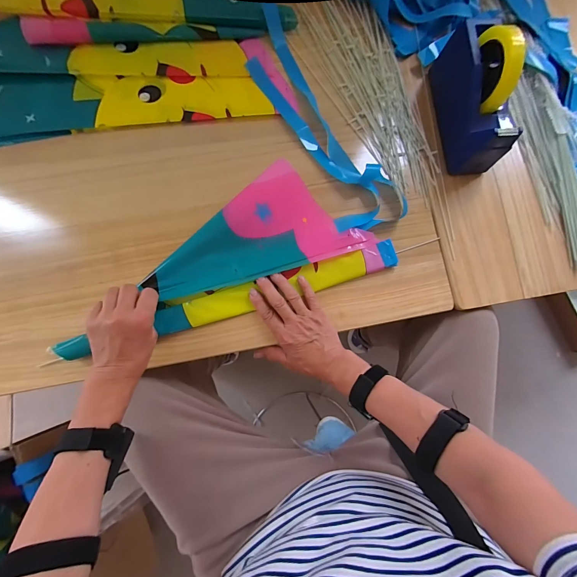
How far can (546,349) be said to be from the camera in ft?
3.288

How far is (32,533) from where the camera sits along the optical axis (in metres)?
0.264

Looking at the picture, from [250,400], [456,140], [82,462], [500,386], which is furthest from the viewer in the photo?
[500,386]

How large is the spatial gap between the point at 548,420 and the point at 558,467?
0.154m

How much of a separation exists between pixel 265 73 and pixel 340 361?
491mm

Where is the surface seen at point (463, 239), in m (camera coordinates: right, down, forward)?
(0.291, -0.081, 0.498)

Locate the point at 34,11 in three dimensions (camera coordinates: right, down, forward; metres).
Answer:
(-0.411, -0.448, 0.497)

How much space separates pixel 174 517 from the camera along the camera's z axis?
39.9 centimetres

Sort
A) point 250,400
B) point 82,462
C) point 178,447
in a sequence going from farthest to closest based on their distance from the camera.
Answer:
point 250,400, point 178,447, point 82,462

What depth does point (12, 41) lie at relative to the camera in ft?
1.573

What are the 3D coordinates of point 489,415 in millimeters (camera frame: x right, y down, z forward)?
(312, 197, 458)

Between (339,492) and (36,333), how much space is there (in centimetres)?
47.7

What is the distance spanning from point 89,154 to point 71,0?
24.5 cm

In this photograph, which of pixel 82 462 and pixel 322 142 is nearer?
pixel 82 462

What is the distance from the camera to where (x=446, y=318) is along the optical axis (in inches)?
19.78

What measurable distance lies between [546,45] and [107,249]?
0.857 metres

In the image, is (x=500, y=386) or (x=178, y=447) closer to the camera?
(x=178, y=447)

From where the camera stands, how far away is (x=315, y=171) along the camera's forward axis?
505 millimetres

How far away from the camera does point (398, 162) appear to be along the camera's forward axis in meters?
0.513

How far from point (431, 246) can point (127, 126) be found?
542 millimetres

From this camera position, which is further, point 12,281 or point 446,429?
point 12,281

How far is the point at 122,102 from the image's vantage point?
0.503m

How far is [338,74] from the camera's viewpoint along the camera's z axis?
53.3cm
